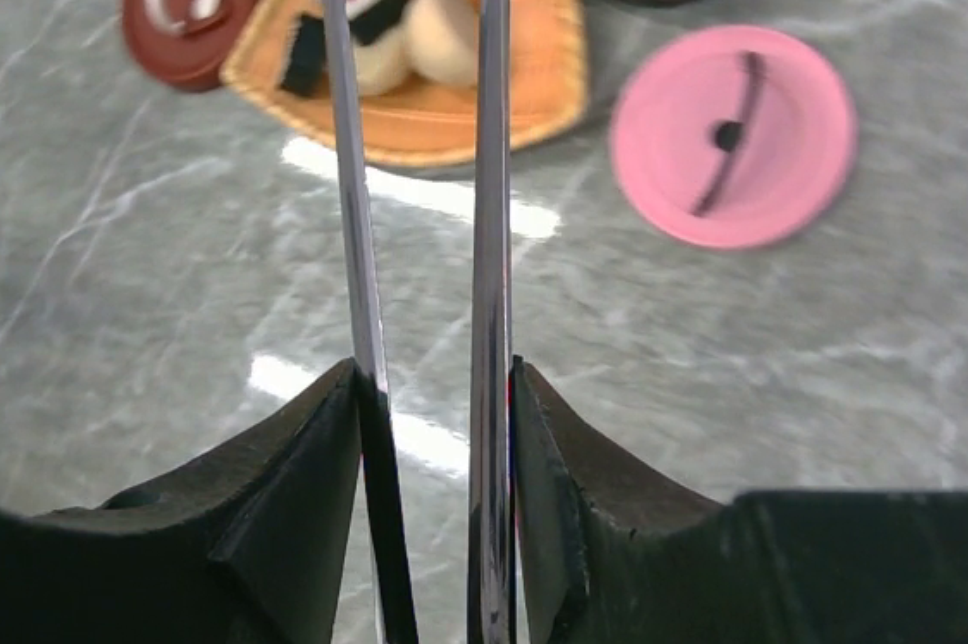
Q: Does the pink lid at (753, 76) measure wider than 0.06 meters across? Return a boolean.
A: true
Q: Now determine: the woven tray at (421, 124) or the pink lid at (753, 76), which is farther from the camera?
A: Ranking the woven tray at (421, 124) and the pink lid at (753, 76) by depth, the farther comes out as the woven tray.
